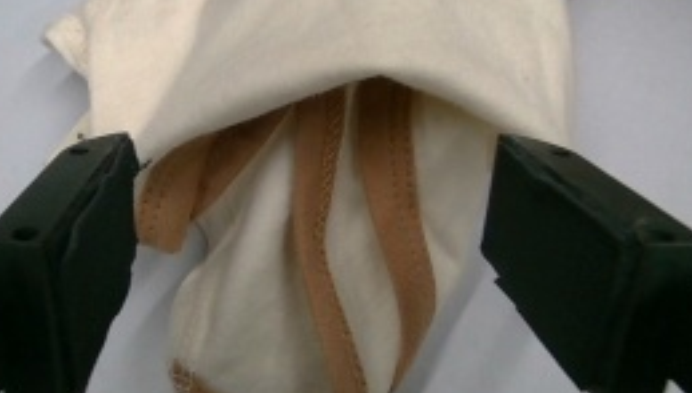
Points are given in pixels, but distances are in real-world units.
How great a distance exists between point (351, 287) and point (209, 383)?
29 millimetres

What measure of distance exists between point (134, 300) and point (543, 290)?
9.2 centimetres

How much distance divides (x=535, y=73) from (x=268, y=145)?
0.158 feet

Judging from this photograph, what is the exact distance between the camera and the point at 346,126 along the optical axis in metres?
0.10

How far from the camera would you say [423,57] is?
0.09m

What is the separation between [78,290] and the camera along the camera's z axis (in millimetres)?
69

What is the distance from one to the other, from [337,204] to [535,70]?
0.137 feet

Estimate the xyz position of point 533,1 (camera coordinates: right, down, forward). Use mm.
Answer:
(34, -36, 109)

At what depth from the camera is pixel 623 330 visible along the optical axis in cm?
7.2

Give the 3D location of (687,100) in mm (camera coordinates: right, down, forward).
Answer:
(97, -28, 179)

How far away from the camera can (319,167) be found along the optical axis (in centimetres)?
9.8

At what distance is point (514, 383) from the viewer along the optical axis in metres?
0.14

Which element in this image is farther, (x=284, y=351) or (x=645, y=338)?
(x=284, y=351)

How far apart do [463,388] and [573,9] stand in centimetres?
12.2

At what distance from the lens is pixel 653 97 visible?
0.18 m

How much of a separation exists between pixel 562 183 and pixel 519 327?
0.235 feet

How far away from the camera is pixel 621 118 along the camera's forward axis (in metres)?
0.17

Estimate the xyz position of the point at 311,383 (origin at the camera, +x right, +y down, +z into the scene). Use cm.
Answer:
(-0.6, 3.1, 9.9)

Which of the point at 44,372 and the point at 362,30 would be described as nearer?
the point at 44,372

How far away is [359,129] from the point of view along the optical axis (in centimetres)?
10.1

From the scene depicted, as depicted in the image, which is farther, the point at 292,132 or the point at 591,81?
the point at 591,81

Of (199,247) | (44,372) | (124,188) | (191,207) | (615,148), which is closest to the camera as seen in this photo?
(44,372)

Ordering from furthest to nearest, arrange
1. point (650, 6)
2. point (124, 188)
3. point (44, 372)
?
point (650, 6)
point (124, 188)
point (44, 372)
